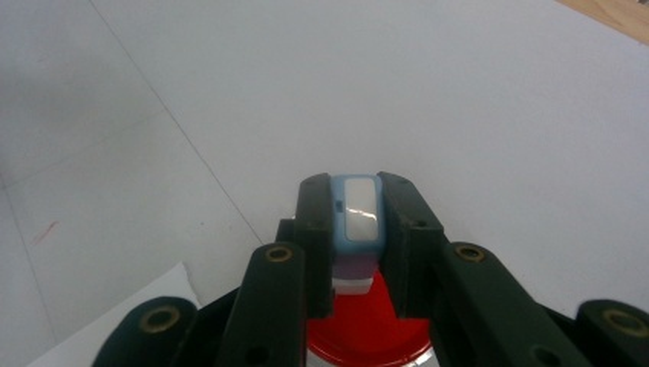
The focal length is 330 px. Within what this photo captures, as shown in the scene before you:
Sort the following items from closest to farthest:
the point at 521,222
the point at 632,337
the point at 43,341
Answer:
the point at 632,337 < the point at 43,341 < the point at 521,222

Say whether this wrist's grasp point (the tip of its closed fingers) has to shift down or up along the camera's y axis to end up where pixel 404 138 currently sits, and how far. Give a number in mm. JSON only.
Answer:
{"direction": "up", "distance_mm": 35}

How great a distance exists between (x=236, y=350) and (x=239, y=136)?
0.522 ft

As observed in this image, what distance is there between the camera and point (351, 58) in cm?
22.7

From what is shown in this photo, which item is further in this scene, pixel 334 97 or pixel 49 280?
pixel 334 97

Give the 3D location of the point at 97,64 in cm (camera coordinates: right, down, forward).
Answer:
(-15.2, -8.1, 22.2)

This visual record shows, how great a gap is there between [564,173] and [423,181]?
78 mm

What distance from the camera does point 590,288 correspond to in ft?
0.488

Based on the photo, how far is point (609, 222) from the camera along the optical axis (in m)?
0.165

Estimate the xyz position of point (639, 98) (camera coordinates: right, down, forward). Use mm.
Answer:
(200, -54, 209)

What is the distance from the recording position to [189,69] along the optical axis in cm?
22.1

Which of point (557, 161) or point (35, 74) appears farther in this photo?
point (35, 74)

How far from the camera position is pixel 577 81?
21.7 cm

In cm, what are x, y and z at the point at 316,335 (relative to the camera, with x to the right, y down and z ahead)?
(-0.3, 5.8, 12.7)

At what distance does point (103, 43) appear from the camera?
0.763 ft

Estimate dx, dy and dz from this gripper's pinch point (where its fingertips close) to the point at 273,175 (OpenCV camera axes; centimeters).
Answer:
(-3.6, -1.3, 6.7)

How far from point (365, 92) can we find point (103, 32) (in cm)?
19.4

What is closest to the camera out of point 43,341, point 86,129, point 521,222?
point 43,341

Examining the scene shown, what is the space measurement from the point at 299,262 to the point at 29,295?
15.2 centimetres

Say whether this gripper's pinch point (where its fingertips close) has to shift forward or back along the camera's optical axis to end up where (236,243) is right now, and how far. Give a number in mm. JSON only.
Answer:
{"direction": "forward", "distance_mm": 47}

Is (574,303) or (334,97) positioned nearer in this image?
(574,303)

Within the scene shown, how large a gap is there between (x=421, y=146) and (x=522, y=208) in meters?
0.061

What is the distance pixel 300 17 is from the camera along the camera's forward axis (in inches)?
9.87

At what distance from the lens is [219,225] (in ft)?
0.539

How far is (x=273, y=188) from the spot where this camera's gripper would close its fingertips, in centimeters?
7.2

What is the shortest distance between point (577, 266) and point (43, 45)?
0.351 m

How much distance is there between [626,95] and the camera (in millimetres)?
211
